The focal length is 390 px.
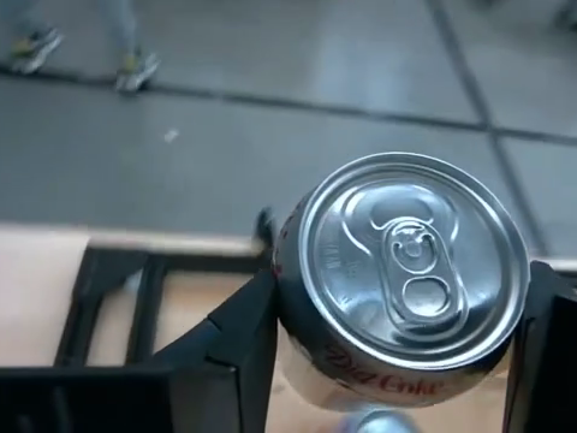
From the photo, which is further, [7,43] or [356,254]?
[7,43]

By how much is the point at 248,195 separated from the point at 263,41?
104.9 cm

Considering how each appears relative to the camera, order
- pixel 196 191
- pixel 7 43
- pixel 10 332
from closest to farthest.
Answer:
1. pixel 10 332
2. pixel 196 191
3. pixel 7 43

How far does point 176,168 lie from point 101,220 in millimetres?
339

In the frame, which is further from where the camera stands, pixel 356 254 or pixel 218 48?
pixel 218 48

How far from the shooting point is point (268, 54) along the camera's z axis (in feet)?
6.769

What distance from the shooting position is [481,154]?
74.98 inches

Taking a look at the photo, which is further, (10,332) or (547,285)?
(10,332)

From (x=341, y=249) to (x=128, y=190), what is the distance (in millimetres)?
1488

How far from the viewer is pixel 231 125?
67.82 inches

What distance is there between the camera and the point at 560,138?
209.8cm

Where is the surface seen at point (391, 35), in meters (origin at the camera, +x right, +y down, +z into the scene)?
(0.639, -1.122, 2.392)

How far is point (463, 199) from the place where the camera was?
0.303 feet

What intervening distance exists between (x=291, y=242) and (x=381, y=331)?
0.027 m

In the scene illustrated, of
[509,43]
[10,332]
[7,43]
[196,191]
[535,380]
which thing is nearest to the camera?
[535,380]

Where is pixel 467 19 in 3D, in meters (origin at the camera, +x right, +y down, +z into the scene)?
(1.255, -1.381, 2.681)

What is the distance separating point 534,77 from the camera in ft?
7.900

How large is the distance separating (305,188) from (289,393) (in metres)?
1.280

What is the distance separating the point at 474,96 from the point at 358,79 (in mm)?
691

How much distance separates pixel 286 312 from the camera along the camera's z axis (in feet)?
0.286

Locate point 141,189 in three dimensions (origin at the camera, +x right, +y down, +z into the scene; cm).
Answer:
(-54.2, -10.0, 145.6)

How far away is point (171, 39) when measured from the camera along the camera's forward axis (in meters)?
1.996

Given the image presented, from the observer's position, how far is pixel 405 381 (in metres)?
0.077
